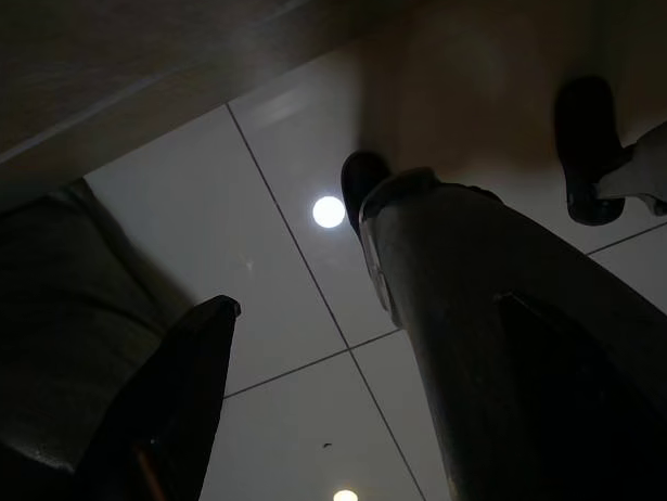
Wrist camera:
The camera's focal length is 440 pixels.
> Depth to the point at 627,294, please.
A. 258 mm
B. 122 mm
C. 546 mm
B. 122 mm
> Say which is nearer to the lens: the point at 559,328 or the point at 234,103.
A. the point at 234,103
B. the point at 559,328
B. the point at 559,328
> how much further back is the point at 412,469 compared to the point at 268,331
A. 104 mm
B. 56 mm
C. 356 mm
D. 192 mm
A. 104 mm
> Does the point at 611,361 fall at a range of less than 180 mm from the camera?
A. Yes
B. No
A. Yes
